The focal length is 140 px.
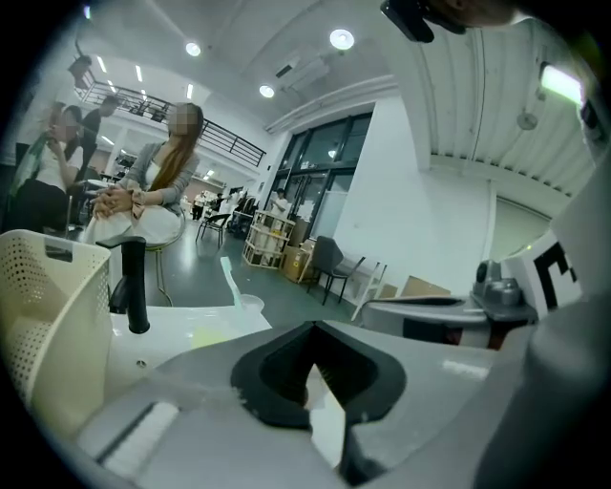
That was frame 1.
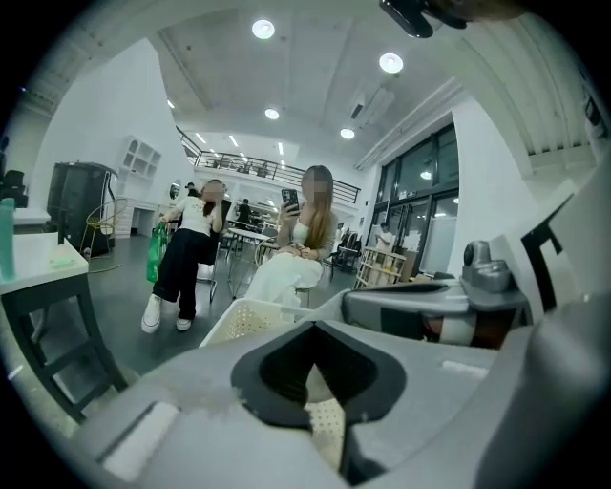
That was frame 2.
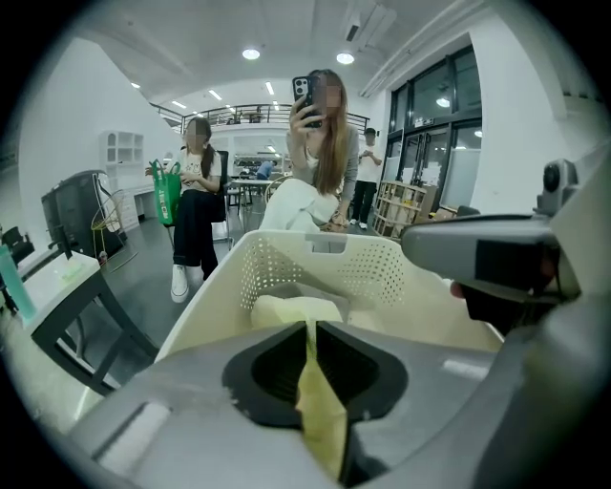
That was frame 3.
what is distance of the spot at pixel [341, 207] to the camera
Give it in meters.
around 0.8 m
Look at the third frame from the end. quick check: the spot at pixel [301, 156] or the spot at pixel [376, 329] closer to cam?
the spot at pixel [376, 329]
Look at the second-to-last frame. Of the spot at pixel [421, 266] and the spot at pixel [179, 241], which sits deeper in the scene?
the spot at pixel [421, 266]
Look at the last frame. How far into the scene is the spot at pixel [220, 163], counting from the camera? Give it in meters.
around 1.0 m
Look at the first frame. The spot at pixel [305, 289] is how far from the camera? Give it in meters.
around 2.0 m
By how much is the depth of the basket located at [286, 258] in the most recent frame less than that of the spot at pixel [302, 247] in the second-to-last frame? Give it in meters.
0.5 m
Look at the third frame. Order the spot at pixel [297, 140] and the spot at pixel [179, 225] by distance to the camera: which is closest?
the spot at pixel [297, 140]
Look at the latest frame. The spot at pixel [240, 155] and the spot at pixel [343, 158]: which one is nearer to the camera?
the spot at pixel [343, 158]
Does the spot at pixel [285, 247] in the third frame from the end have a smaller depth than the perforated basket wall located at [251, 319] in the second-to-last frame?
no
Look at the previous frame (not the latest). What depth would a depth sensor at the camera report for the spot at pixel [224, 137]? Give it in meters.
around 4.6 m
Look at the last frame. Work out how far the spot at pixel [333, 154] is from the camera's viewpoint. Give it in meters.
around 0.6 m
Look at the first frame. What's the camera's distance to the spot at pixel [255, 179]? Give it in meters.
around 5.2 m
